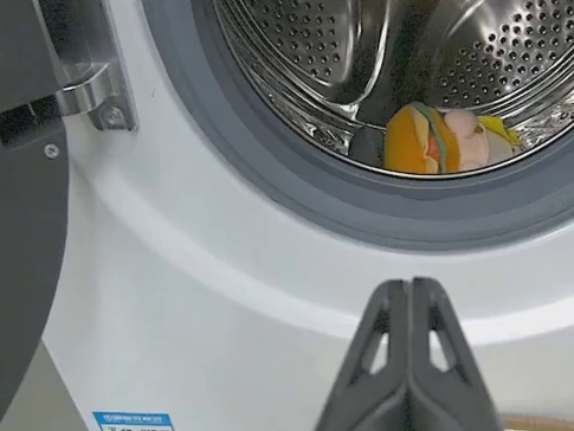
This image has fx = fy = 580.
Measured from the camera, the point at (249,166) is 41cm away.
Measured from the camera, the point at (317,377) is 48cm away.
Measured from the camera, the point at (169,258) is 44cm away.
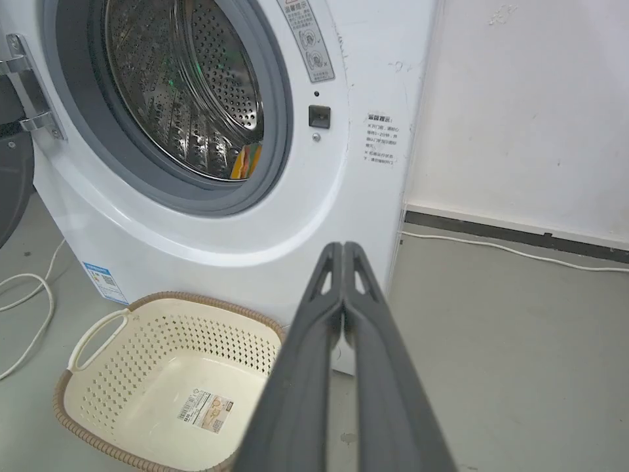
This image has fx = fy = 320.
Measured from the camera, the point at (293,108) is 34cm away.
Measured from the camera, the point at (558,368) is 60cm away.
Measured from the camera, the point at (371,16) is 25cm away.
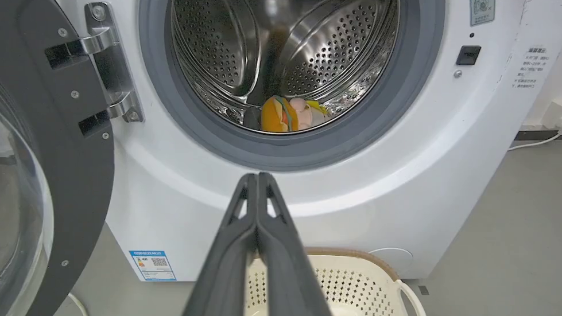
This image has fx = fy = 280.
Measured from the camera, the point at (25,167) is 24cm away.
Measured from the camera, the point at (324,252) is 50cm away.
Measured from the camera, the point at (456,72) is 35cm away.
